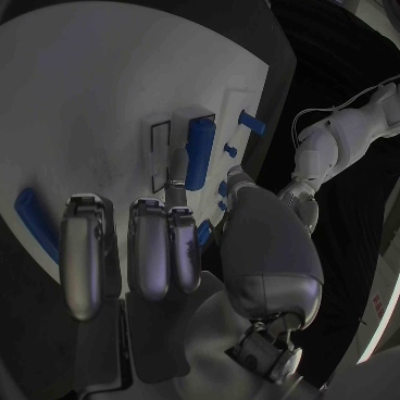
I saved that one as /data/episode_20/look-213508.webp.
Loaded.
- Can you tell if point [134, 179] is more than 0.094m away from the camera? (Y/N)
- Y
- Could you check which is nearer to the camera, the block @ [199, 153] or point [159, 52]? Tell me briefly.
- It's point [159, 52].
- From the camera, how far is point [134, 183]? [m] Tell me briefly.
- The depth is 0.120m.
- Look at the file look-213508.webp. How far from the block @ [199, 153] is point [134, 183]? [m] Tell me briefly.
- Close to 0.063m.
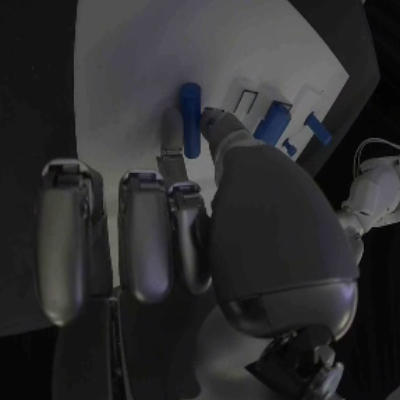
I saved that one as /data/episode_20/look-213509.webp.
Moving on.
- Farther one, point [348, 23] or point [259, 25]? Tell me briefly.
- Point [348, 23] is deeper.
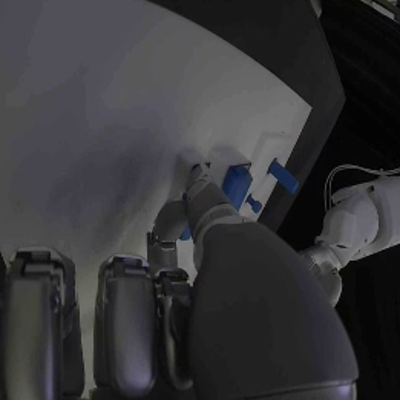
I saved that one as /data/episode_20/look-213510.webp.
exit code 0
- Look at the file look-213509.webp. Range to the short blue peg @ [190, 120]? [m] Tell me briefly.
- That's 0.119m.
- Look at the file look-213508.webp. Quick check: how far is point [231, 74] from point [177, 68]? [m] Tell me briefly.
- Close to 0.089m.
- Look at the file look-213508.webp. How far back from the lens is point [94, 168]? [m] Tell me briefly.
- Depth: 0.084m.
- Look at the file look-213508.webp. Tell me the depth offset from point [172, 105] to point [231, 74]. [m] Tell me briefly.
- 0.040m behind.
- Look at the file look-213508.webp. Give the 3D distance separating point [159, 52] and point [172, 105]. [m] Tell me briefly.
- Looks like 0.038m.
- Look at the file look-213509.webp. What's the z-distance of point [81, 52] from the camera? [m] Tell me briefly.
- Somewhere near 0.069m.
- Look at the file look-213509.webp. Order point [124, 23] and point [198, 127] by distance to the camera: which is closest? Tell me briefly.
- Point [124, 23] is nearer.
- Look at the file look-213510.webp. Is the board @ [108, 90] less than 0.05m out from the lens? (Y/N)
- N
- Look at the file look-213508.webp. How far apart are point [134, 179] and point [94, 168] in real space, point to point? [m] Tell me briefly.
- Best guess: 0.038m.
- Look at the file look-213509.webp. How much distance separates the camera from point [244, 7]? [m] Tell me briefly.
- Looks like 0.091m.
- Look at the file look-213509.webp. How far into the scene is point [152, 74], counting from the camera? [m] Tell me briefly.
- Approximately 0.098m.
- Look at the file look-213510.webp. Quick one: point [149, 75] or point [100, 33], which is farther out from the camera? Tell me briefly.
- Point [149, 75] sits farther back.
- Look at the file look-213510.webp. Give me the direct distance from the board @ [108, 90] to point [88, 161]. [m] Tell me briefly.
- That's roughly 0.028m.
